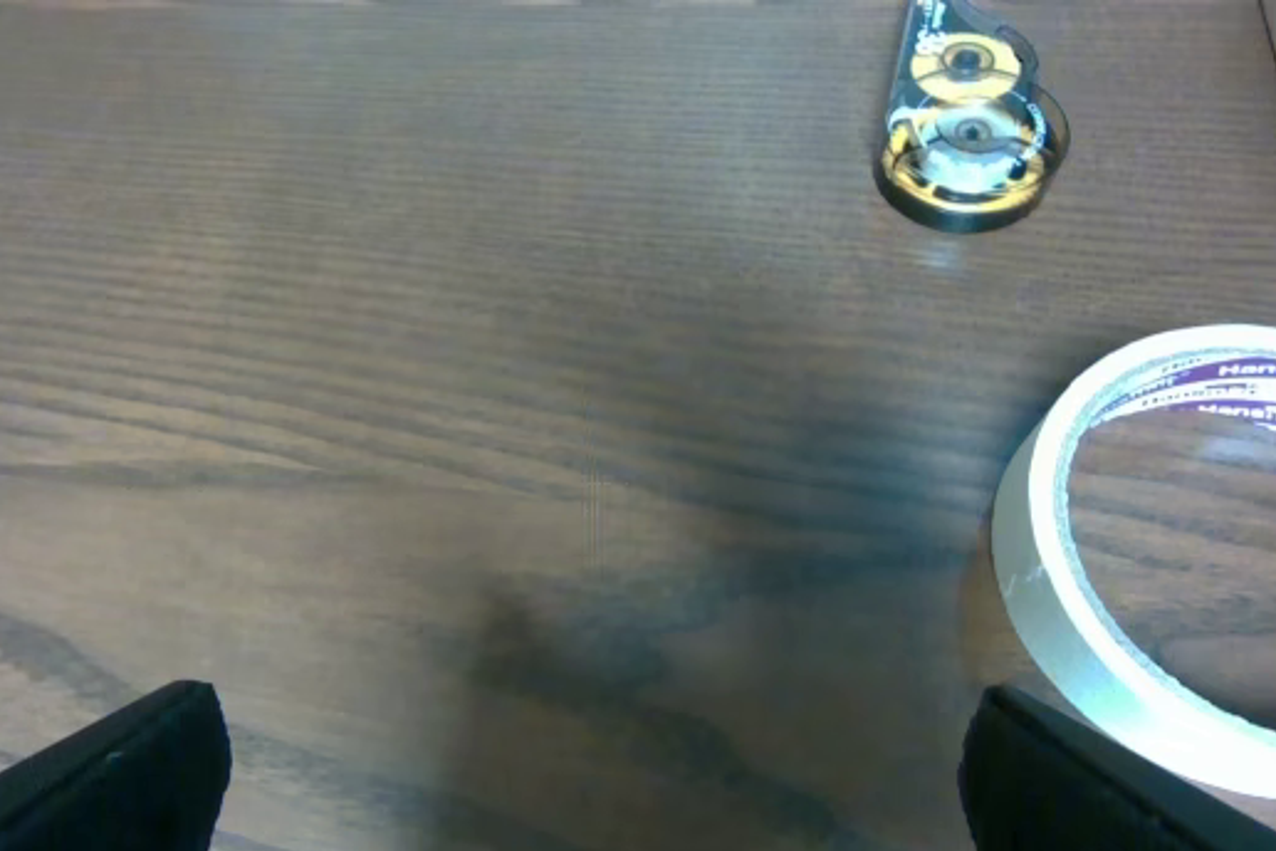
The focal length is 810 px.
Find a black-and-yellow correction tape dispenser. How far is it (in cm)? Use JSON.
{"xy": [980, 132], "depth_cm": 21.2}
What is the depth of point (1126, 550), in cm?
17.3
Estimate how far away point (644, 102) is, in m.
0.250
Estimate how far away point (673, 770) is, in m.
0.166
